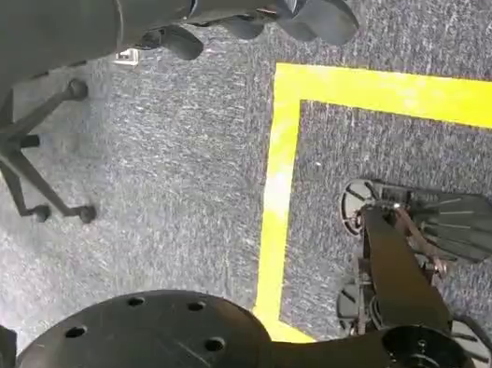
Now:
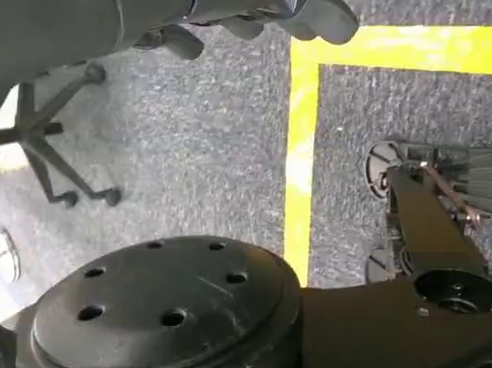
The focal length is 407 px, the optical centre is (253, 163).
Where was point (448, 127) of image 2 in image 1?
[421, 170]
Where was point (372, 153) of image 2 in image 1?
[348, 190]
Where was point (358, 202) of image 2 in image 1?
[333, 236]
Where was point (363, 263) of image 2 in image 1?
[335, 296]
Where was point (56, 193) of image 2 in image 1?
[28, 206]
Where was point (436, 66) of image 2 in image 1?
[412, 111]
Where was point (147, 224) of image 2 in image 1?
[121, 243]
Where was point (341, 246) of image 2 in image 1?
[314, 278]
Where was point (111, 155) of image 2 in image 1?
[88, 171]
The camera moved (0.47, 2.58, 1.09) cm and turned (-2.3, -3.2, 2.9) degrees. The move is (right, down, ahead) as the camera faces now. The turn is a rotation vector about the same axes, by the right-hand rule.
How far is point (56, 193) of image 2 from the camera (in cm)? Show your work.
In image 1: (28, 206)
Lens distortion: small
Without the rotation = (28, 206) rotated by (2.3, 3.2, -2.9) degrees = (60, 199)
Disparity in y = 199 - 193 = 6 px, too small to triangulate
Estimated depth ≈ 158.2 cm
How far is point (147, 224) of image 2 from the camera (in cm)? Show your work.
In image 1: (121, 243)
Lens distortion: small
Without the rotation = (121, 243) rotated by (2.3, 3.2, -2.9) degrees = (150, 231)
Disparity in y = 231 - 224 = 7 px, too small to triangulate
Estimated depth ≈ 116.2 cm
